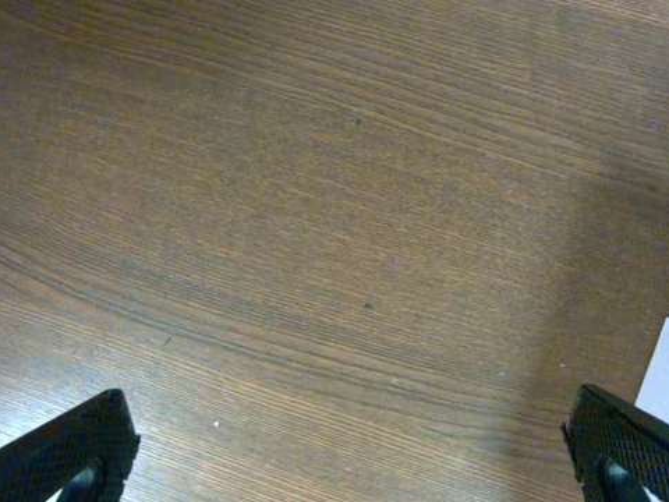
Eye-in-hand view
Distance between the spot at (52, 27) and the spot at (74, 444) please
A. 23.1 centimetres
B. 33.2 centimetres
B

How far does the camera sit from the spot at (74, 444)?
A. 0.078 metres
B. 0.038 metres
A

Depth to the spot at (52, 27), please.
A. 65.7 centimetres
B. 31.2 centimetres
B

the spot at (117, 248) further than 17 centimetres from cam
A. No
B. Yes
B

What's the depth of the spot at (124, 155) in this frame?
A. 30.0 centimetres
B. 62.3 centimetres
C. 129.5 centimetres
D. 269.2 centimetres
A

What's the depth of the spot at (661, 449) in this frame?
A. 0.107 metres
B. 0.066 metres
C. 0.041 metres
B

